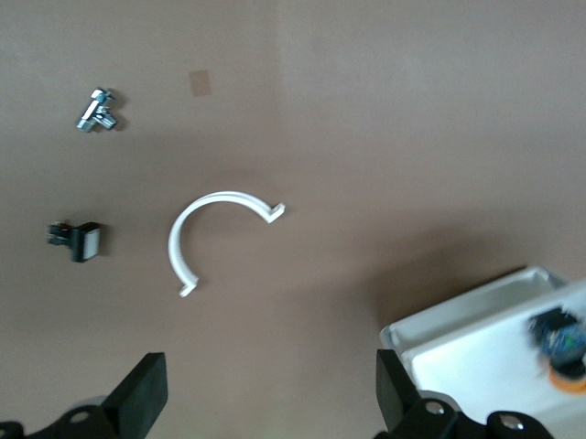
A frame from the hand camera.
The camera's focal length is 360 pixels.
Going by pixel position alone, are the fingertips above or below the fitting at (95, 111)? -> The fingertips appear below the fitting at (95, 111) in the image.
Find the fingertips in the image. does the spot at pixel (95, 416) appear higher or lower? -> In the image, the spot at pixel (95, 416) appears lower than the fingertips.
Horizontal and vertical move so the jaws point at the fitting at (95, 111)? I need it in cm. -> Roughly 23.9 cm to the left and 17.8 cm up.
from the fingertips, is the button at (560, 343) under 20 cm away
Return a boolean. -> false
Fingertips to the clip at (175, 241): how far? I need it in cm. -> The fingertips are 37.2 cm from the clip at (175, 241).
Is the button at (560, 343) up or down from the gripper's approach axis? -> For pointing at the button at (560, 343), the required vertical shift in the end effector's frame is down.
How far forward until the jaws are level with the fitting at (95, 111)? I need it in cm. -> Something like 29.0 cm.
